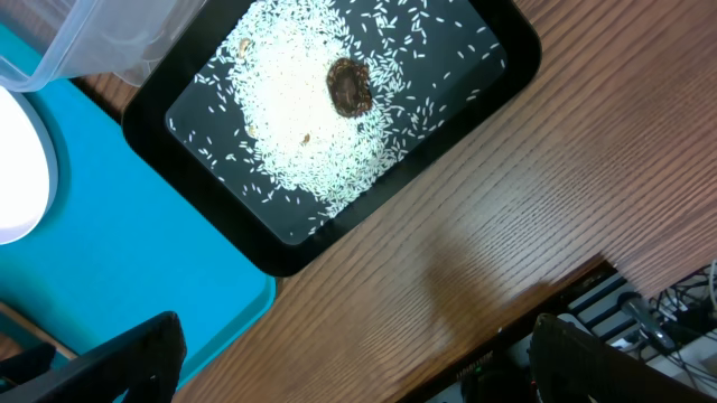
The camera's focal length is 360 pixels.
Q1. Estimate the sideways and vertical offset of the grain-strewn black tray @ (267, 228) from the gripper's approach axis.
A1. 8.5cm left, 9.6cm down

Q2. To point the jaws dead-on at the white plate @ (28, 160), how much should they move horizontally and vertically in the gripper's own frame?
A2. 30.7cm left, 3.5cm down

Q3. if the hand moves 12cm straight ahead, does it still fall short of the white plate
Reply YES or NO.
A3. YES

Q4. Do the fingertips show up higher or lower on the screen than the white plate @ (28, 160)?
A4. lower

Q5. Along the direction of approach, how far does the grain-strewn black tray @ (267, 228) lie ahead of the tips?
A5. approximately 22.8cm

